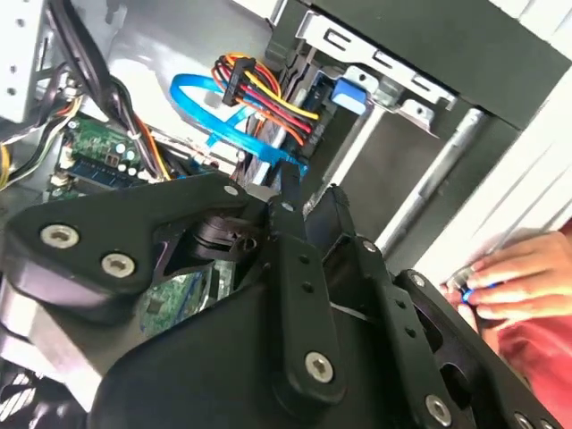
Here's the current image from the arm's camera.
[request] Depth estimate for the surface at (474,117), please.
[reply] 17.7 cm
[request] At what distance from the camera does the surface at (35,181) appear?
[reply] 34.1 cm
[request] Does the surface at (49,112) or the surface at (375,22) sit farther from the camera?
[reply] the surface at (49,112)
